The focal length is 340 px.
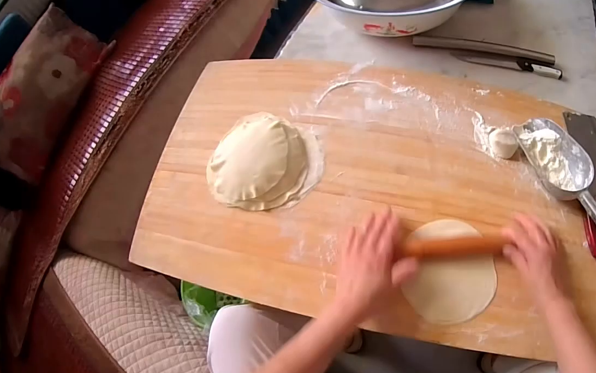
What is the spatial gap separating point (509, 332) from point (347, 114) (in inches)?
18.78

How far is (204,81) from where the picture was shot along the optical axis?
77.4cm

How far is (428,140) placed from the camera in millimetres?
559

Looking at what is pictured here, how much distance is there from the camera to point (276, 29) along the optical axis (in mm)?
1285

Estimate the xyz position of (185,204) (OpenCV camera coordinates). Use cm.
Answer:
(-22.9, 2.7, 65.4)

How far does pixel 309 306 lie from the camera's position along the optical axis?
49.9cm

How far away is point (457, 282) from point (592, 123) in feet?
1.48

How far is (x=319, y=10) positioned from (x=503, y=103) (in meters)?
0.51

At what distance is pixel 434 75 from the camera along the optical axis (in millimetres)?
627

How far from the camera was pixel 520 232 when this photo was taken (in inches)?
16.44

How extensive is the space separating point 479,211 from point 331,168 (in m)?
0.26

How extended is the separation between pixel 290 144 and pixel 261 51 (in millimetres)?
780

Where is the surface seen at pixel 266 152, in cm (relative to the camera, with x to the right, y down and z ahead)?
(-5.7, -6.0, 59.6)

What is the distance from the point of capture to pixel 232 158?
607 mm

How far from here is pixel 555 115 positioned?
19.95 inches

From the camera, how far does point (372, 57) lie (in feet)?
2.29

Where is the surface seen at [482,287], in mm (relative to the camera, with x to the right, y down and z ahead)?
(277, 150, 436)
